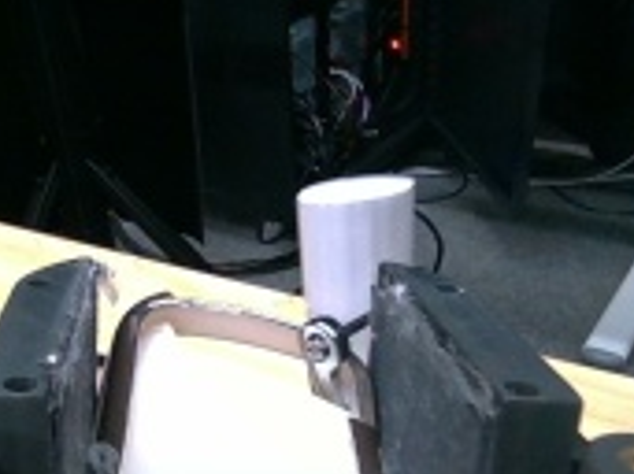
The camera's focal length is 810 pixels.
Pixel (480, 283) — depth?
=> 1.74 meters
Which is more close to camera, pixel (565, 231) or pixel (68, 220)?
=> pixel (68, 220)
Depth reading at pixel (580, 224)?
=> 1.92 meters
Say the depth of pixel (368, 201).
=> 0.14 meters
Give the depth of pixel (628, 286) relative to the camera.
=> 1.63 meters
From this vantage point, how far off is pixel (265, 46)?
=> 1.60 meters
